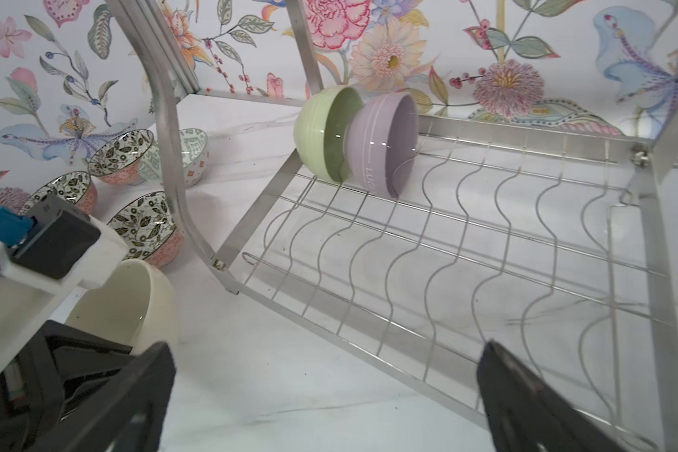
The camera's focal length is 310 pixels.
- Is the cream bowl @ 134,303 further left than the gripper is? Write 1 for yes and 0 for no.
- 1
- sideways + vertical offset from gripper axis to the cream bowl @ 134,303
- 18.9 centimetres left, 16.1 centimetres down
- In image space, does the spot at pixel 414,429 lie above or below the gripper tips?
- below
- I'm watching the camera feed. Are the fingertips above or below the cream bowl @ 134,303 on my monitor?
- below
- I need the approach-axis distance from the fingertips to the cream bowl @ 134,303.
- about 17.2 centimetres
